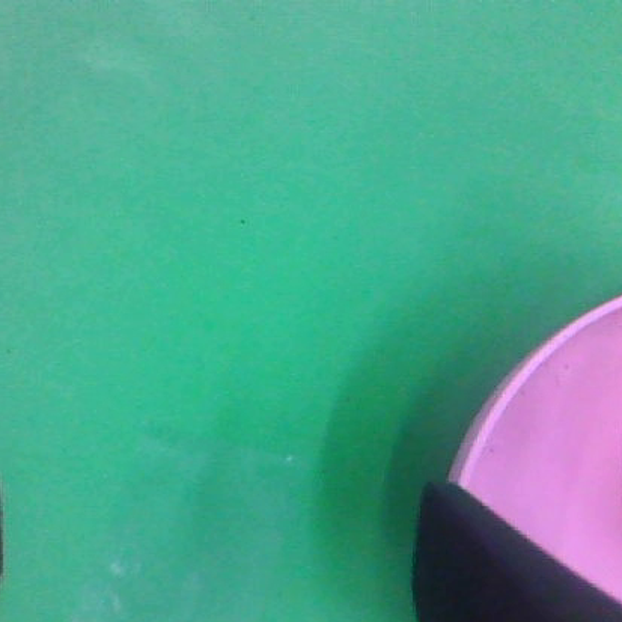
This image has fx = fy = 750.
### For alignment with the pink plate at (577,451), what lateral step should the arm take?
right by 130mm

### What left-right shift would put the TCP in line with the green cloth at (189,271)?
left by 7mm

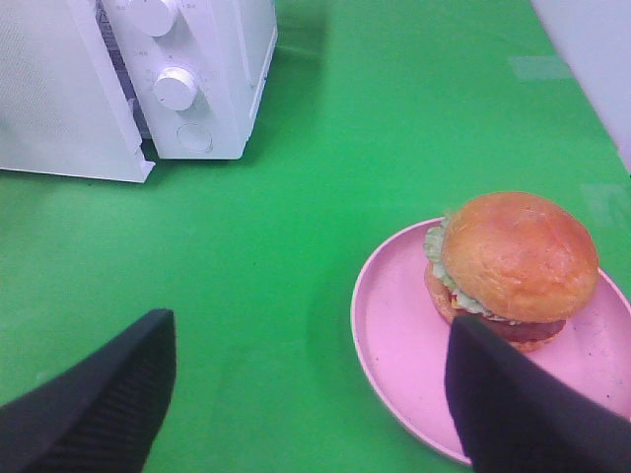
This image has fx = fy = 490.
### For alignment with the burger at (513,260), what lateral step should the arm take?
right by 133mm

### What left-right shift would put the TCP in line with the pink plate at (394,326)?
right by 68mm

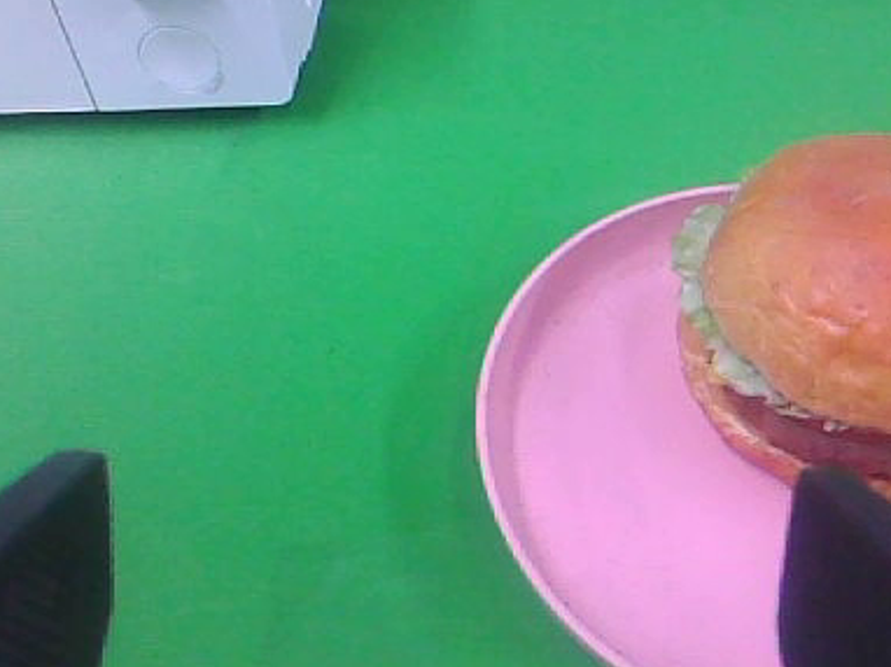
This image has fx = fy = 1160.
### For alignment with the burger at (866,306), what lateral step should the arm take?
right by 115mm

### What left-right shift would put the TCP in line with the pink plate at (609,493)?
right by 55mm

